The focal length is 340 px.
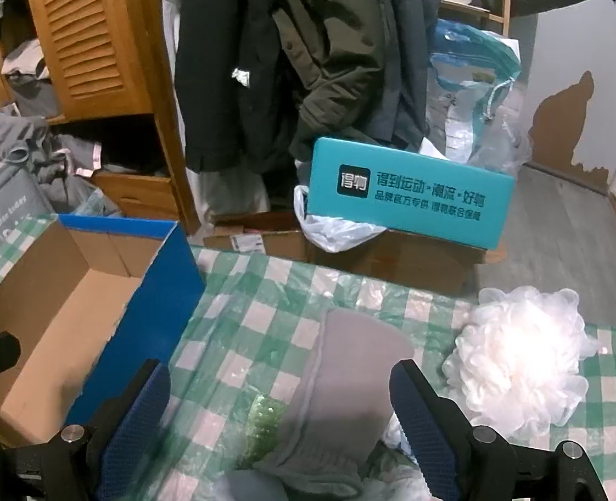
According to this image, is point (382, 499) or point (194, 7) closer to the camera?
point (382, 499)

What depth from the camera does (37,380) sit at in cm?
30.8

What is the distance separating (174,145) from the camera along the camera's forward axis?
2.708ft

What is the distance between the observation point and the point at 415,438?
0.276 feet

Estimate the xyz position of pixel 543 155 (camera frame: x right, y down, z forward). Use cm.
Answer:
(117.0, -48.8, 133.2)

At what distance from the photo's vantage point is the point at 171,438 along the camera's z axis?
0.268 metres

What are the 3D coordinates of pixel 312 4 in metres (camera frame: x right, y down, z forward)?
(0.018, -0.459, 0.508)

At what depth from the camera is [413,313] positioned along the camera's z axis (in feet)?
1.244

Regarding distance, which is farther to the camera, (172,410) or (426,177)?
(426,177)

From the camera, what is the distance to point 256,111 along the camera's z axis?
0.597 metres

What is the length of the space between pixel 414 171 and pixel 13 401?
0.678 m

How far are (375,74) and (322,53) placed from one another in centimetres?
16.9

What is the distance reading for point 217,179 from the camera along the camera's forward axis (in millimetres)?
829

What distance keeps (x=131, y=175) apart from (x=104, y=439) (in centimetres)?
102.4

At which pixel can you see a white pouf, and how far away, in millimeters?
(521, 356), 241 millimeters

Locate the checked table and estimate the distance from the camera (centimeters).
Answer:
(241, 307), 37.5 centimeters

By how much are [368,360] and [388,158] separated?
1.089 ft

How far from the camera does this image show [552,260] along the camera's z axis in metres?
0.949

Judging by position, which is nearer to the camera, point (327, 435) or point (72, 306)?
point (327, 435)
